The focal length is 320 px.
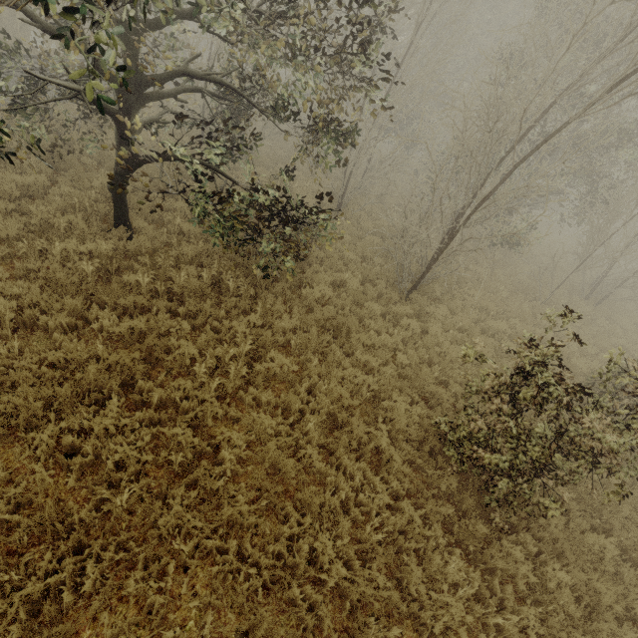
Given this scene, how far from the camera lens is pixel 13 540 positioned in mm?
3535

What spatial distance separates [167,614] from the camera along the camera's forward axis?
3.57 m

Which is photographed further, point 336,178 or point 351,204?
point 336,178

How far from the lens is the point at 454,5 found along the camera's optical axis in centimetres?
1292

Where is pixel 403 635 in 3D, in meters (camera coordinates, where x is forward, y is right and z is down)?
(4.09, 1.08, 4.06)

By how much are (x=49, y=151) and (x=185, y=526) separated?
10430 millimetres

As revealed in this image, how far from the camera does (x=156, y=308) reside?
6.47m

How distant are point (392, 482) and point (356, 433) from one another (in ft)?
3.34

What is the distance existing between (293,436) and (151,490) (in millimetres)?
2203

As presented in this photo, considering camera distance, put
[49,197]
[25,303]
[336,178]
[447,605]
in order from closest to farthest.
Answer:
[447,605] < [25,303] < [49,197] < [336,178]

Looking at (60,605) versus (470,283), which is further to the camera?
(470,283)

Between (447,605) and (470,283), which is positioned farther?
(470,283)

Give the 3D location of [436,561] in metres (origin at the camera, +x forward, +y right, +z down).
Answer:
(4.42, 1.62, 3.36)

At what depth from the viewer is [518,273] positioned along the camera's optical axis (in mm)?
15188

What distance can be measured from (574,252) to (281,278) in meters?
15.0

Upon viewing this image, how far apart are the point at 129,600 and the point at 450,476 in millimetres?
4793

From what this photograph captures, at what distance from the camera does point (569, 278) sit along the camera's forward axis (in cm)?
1797

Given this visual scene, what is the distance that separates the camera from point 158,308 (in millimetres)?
6613

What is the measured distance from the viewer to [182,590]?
11.7 feet

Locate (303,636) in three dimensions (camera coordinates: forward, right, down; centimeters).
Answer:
(372, -18, 371)

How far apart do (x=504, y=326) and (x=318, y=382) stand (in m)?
7.17

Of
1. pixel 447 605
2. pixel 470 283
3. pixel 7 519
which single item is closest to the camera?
pixel 7 519

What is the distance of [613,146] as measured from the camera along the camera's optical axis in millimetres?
11266
